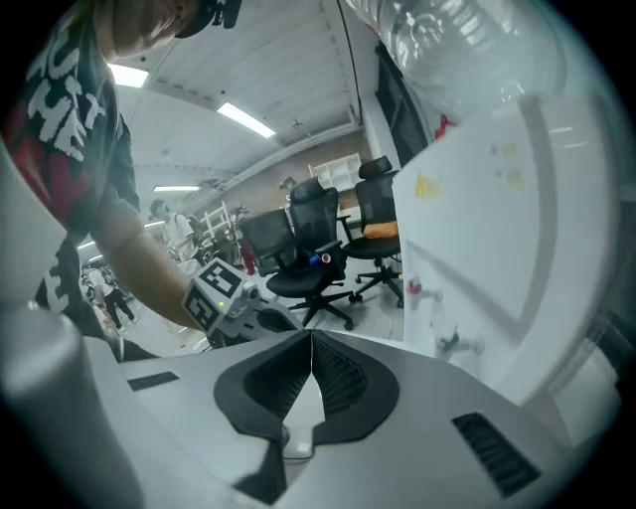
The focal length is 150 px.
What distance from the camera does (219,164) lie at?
3.004 metres

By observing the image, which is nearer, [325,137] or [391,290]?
[391,290]

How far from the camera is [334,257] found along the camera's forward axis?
1.003 metres

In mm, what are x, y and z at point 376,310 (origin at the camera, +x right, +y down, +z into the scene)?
(479, 470, 1135)

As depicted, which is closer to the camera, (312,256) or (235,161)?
(312,256)

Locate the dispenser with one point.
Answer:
(517, 230)

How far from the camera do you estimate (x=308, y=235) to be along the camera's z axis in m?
1.300

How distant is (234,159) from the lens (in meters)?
3.055

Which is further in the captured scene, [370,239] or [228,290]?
[370,239]

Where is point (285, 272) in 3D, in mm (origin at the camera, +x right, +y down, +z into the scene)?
(-257, 161, 1196)

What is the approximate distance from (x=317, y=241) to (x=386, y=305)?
79.4 cm

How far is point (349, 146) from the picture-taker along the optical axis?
2917 mm

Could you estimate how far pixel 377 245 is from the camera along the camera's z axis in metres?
1.141

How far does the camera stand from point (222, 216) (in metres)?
3.774

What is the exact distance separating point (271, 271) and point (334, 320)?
0.756 meters

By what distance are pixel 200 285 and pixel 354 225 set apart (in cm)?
342.9

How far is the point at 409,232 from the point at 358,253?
961mm

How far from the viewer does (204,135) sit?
1846mm
